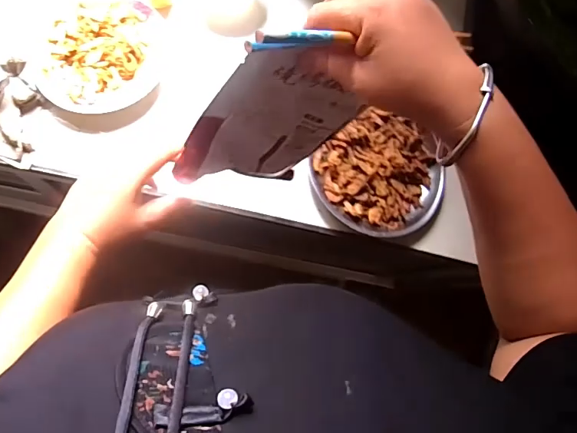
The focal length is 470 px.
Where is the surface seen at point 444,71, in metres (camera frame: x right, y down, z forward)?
(0.096, -0.084, 0.262)

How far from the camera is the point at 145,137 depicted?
62.0cm

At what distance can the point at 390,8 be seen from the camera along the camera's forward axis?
25.4cm

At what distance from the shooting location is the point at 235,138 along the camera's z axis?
1.279 feet

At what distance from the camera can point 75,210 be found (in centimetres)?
39.8

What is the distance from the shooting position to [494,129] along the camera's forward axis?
26.7 cm

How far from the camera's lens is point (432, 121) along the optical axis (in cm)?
27.6

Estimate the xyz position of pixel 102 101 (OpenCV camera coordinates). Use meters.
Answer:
(-0.243, -0.156, 0.582)

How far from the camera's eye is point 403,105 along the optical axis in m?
0.28

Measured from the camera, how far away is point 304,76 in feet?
1.11

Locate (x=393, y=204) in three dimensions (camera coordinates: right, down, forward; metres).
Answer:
(0.147, -0.017, 0.647)

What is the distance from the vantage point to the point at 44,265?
0.35 m
